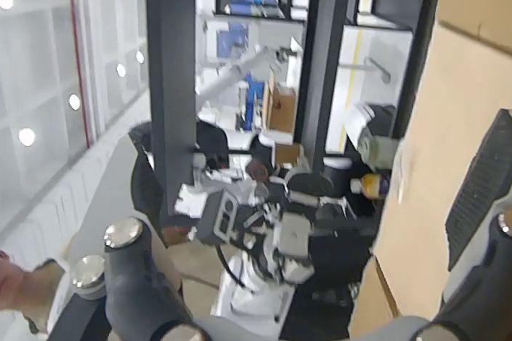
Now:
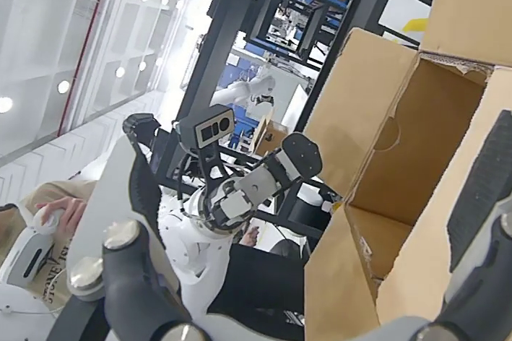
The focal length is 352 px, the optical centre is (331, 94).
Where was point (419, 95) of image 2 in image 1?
hidden
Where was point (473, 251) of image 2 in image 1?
on the gripper
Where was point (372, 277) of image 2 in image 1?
out of view
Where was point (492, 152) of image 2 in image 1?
on the gripper
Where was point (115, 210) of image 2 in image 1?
on the gripper
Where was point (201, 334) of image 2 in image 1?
on the gripper
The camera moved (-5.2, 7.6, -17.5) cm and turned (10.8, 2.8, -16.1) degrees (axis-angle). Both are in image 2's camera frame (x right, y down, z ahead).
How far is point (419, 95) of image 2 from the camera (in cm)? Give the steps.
Same point in image 1: hidden, so can't triangulate
Depth by eye ≈ 45.8 cm
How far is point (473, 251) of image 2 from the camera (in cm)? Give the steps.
Same point in image 1: it moves with the camera, so can't triangulate
Depth by eye ≈ 7.5 cm
